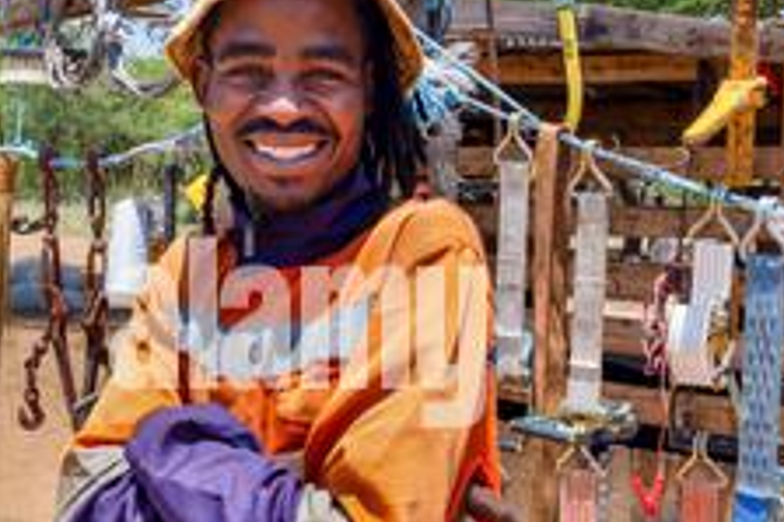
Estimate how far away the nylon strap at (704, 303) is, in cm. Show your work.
Opposite edges: (705, 237), (694, 387)
Real size ≈ 27.0 cm
Apparent size = √((705 − 694)² + (387 − 237)²) = 150 px
Focal length ≈ 1210 px
Distance = focal length × real size / apparent size = 1210 × 27.0 / 150 = 217.8 cm
